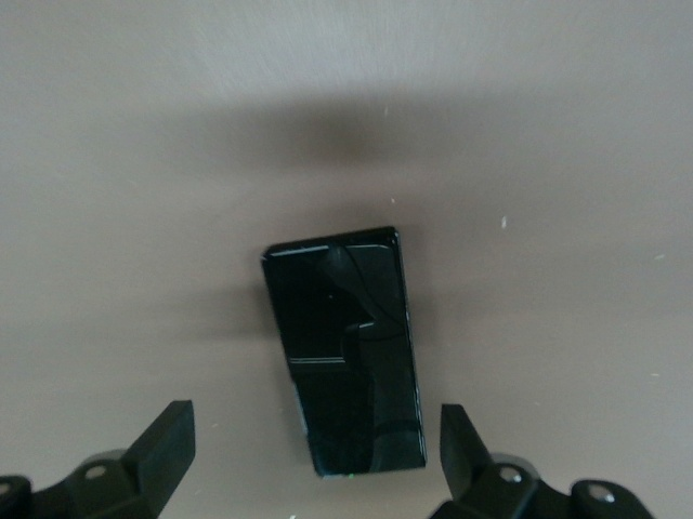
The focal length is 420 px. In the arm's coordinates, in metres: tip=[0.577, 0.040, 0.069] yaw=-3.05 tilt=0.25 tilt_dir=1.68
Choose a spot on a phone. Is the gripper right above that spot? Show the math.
Phone: pixel (343, 348)
Spot straight below the gripper: (326, 333)
Gap right in the image ~ 0.009 m
Gap up in the image ~ -0.010 m
Image right, in the arm's axes = (cos(yaw), sin(yaw)) = (cos(-3.05), sin(-3.05)) = (-0.996, -0.091)
Image up, in the arm's axes = (-sin(yaw), cos(yaw)) = (0.091, -0.996)
Move = gap right * image right + gap up * image up = 0.009 * (-0.996, -0.091) + (-0.010) * (0.091, -0.996) = (-0.010, 0.009) m
Target = tip + move = (0.577, 0.040) + (-0.010, 0.009) = (0.567, 0.049) m
Distance to move = sqrt((-0.010)**2 + 0.009**2) = 0.013 m
Lined up (within 0.02 m)? 0.013 < 0.02, so yes
